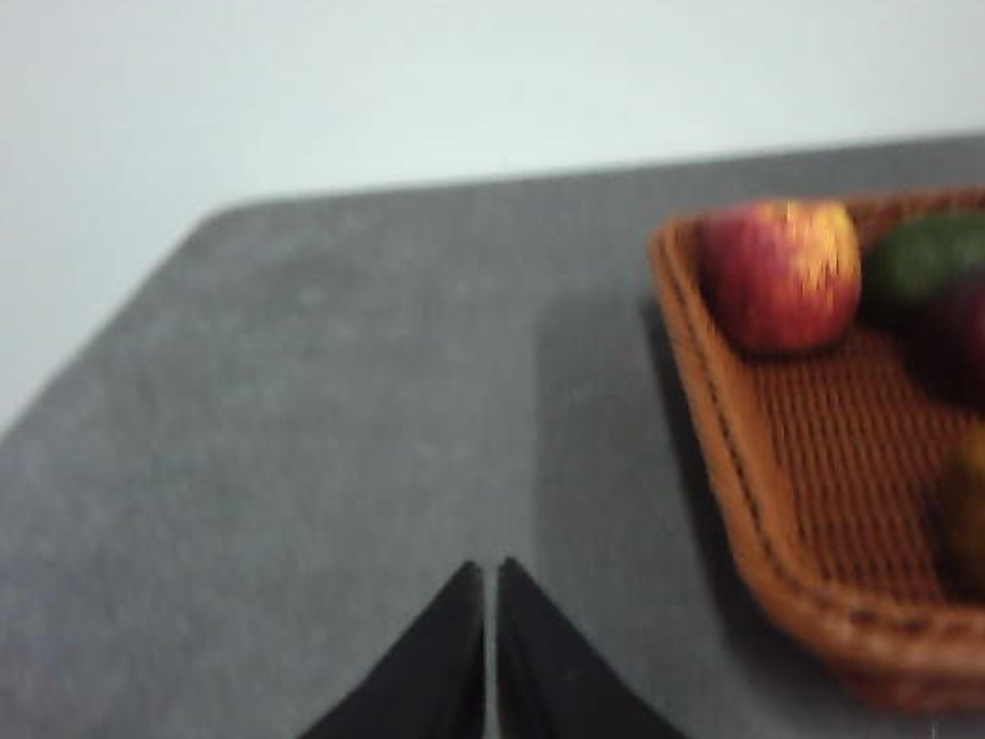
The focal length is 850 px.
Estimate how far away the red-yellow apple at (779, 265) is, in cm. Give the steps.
True size ≈ 7.1 cm
Edges: (775, 200), (786, 353)
Size in pixels = √((786 - 775)² + (353 - 200)²) = 153 px
Distance from the camera = focal length × true size / size in pixels = 850 × 7.1 / 153 = 39.4 cm
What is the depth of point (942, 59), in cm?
67.6
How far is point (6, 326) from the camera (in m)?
0.793
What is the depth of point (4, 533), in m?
0.374
